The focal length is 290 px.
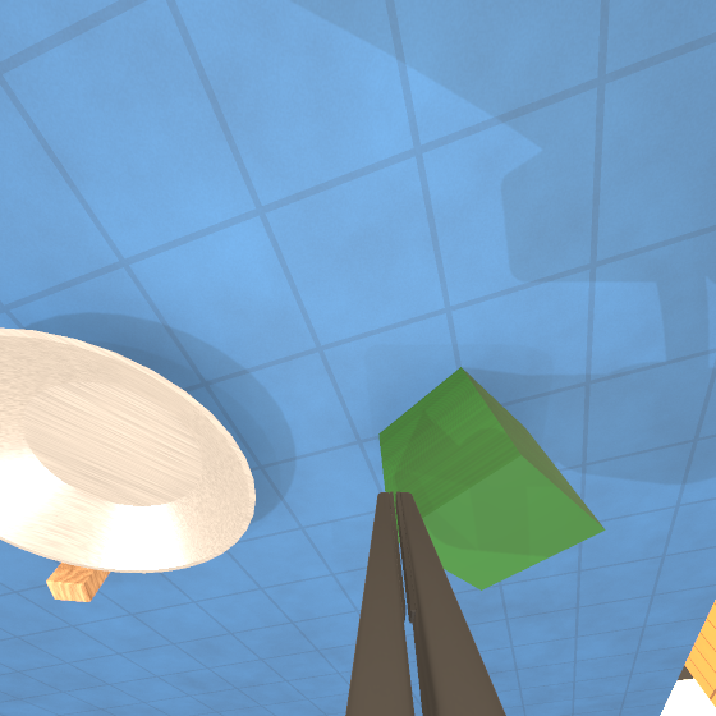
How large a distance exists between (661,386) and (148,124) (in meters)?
0.24

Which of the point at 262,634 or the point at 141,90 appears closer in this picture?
the point at 141,90

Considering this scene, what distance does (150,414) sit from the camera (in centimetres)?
14.5

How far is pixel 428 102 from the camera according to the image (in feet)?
0.31

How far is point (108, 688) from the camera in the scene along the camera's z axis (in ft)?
1.04

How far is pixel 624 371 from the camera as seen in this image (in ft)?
0.47

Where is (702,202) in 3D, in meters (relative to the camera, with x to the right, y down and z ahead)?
(0.129, -0.058, 0.109)

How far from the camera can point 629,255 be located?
4.63 inches

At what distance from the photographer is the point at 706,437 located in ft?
0.54

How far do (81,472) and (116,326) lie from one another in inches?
3.84

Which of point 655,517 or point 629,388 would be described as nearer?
point 629,388

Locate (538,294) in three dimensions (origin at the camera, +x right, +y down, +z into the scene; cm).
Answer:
(7.7, -2.7, 12.4)

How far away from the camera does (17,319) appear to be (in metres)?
0.13

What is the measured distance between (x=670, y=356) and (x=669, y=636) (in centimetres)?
33.6

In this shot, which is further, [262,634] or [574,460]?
[262,634]

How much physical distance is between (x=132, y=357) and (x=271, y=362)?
64 millimetres

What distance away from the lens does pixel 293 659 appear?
0.950 ft
